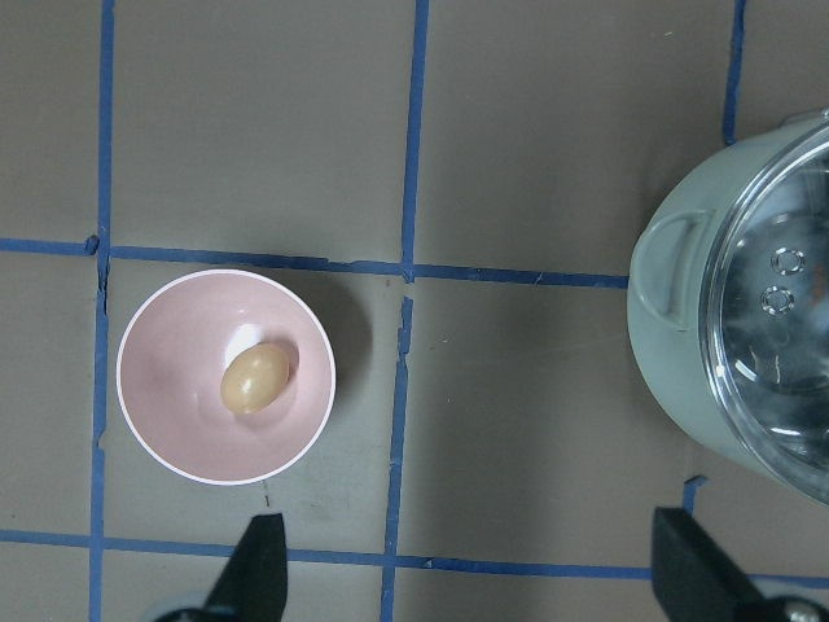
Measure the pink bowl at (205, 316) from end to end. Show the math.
Physical span ≈ 14.8 cm
Edges: (117, 377), (334, 377)
Span in the image = 334 - 117 = 217 px
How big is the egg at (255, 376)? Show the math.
Physical span ≈ 5.8 cm
Edges: (226, 406), (283, 350)
Span in the image = √((283 - 226)² + (406 - 350)²) = 80 px
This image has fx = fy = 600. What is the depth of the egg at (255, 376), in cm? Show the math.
Depth = focal length · physical span / span in the image = 600 · 5.8 / 80 = 43.5 cm
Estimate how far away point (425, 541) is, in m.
0.49
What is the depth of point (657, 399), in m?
0.45
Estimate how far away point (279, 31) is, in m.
0.46
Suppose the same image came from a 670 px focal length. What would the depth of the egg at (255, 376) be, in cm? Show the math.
Depth = focal length · physical span / span in the image = 670 · 5.8 / 80 = 48.6 cm
